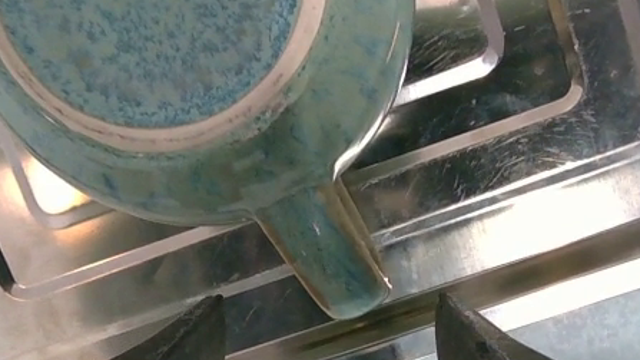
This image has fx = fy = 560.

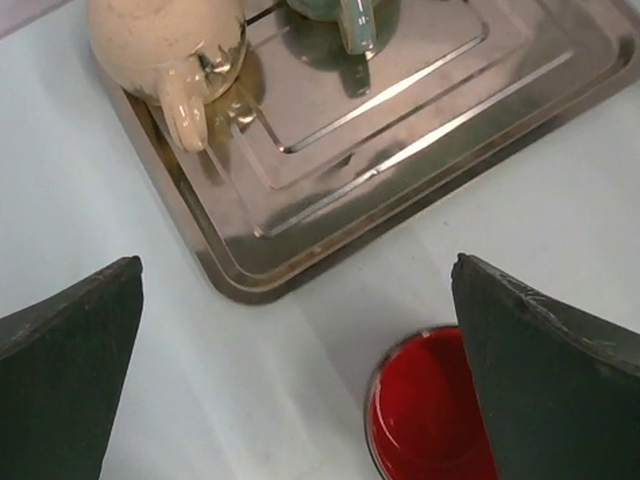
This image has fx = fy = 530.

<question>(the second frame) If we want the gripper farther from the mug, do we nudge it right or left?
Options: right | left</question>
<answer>right</answer>
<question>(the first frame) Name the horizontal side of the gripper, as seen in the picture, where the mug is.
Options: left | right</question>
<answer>left</answer>
